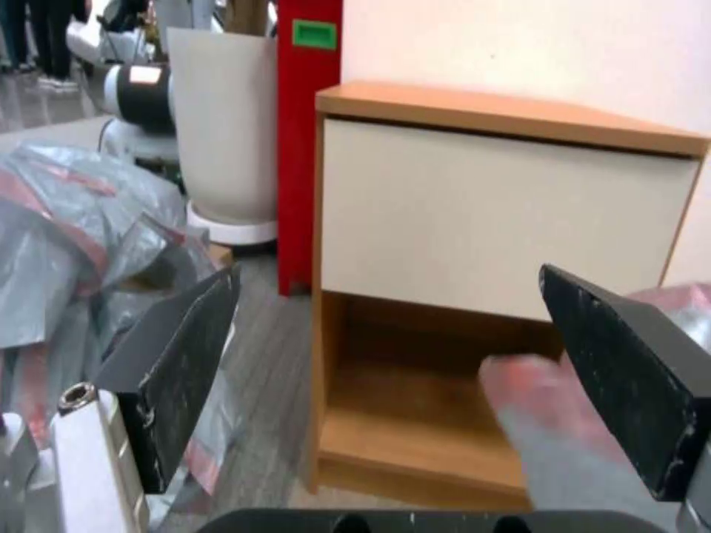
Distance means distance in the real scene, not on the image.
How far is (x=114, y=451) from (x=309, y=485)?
20.92 inches

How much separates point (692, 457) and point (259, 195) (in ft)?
3.469

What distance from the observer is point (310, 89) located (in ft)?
2.714

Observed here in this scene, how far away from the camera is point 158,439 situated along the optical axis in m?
0.077

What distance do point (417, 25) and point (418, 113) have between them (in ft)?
1.165

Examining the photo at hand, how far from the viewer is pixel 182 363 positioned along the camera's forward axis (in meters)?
0.088

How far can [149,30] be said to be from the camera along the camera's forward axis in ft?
5.557

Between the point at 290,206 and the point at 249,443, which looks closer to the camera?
the point at 249,443

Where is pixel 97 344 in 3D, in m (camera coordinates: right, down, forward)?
(-0.393, 0.091, 0.551)

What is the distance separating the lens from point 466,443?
1.798 feet

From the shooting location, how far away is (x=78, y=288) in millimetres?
515

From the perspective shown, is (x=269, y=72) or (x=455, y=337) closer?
(x=455, y=337)

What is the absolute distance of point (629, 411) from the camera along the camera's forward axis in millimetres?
82

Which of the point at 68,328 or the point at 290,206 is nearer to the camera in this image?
the point at 68,328

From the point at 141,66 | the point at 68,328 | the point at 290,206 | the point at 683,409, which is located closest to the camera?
the point at 683,409

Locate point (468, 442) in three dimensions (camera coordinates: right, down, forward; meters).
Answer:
(0.177, 0.203, 0.551)

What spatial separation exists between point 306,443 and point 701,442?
0.609 metres

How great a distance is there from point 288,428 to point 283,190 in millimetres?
450

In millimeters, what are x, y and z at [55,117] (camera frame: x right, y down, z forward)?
(-2232, -838, 2692)

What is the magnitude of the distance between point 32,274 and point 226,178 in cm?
58.9

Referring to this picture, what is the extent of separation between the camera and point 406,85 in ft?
2.089

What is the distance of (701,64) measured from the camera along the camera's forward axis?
0.595 meters

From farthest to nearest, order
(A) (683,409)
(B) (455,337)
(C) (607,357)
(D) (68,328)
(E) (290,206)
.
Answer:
(E) (290,206) > (B) (455,337) > (D) (68,328) > (C) (607,357) > (A) (683,409)
